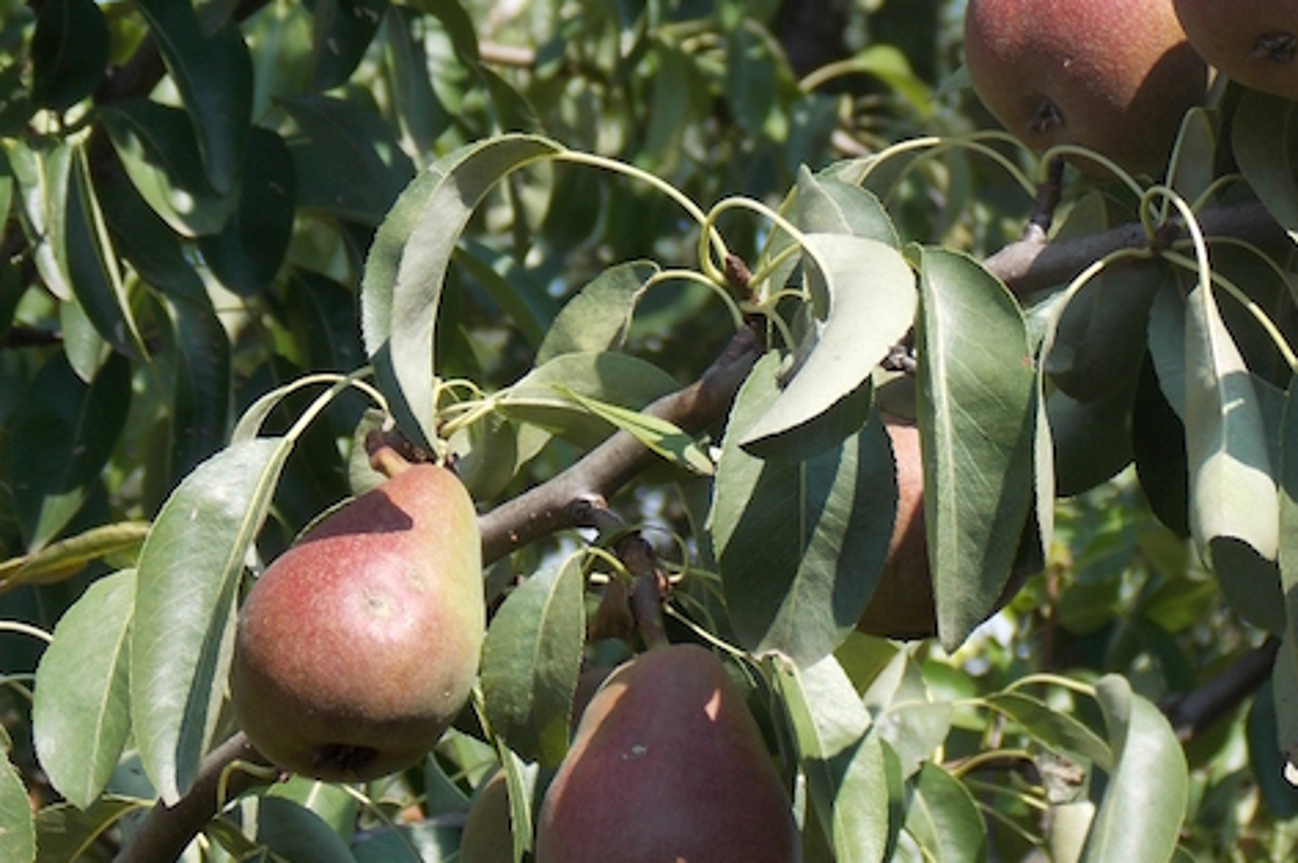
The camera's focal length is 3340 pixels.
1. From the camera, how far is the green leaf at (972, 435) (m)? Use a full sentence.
From the viewpoint of this photo, the green leaf at (972, 435) is 0.798 m away.
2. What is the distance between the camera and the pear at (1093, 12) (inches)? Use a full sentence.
The depth of the pear at (1093, 12) is 34.2 in.
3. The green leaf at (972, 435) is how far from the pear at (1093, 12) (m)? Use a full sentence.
The segment joining the pear at (1093, 12) and the green leaf at (972, 435) has a length of 0.130 m.
